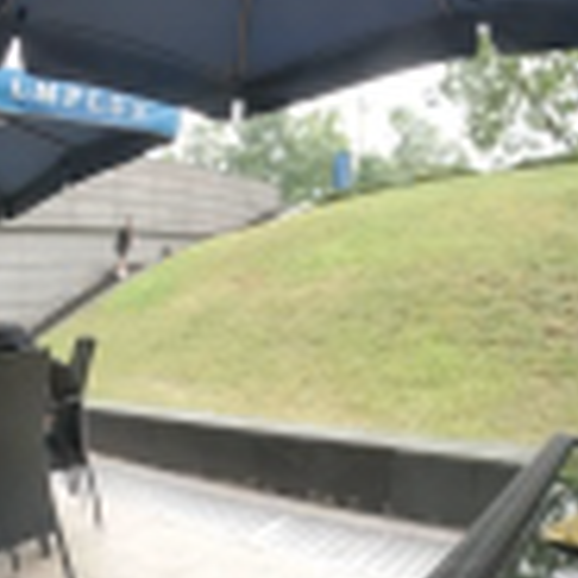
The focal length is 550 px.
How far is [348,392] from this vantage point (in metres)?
3.582

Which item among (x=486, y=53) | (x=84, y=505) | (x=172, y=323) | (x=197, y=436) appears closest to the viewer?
(x=486, y=53)

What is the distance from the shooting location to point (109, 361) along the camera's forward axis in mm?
5655

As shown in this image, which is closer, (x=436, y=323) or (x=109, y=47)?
(x=109, y=47)

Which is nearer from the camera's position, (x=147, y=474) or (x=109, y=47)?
(x=109, y=47)

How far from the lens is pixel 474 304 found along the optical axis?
12.646 feet

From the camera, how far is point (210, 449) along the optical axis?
2961 mm

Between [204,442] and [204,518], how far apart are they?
0.663 metres

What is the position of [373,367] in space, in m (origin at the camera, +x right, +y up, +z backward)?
(0.578, -0.530, -3.712)

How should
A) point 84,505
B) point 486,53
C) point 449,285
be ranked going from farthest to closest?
point 449,285
point 84,505
point 486,53

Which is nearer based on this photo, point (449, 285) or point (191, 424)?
point (191, 424)

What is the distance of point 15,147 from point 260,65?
1.971m

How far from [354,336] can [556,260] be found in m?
1.679

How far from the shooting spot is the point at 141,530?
2193 mm

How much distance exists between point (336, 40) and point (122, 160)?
4.676ft

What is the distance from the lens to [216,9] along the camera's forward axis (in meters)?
2.062

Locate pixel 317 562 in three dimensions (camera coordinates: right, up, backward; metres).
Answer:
(0.087, -0.988, -1.832)

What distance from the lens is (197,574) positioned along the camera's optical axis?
1.750 meters

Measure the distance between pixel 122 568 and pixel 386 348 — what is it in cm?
250.8

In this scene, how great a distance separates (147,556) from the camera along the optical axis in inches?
75.92

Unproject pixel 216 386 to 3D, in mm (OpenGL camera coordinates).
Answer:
(-582, -752, -4313)

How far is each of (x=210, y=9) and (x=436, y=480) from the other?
218.1 cm

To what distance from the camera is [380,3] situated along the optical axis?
1953mm
